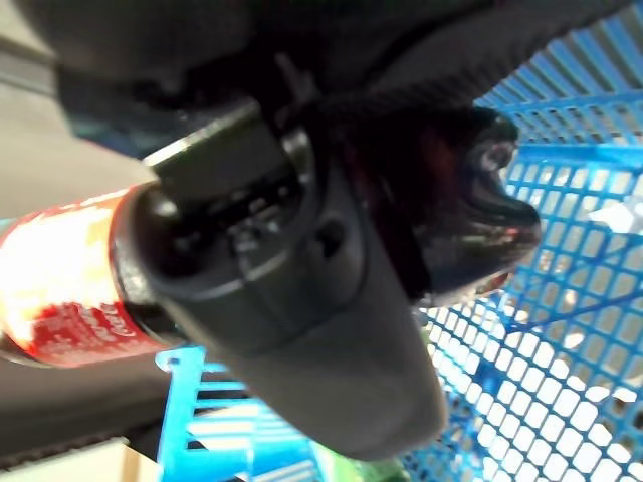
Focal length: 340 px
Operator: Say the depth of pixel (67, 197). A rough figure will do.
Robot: 604 millimetres
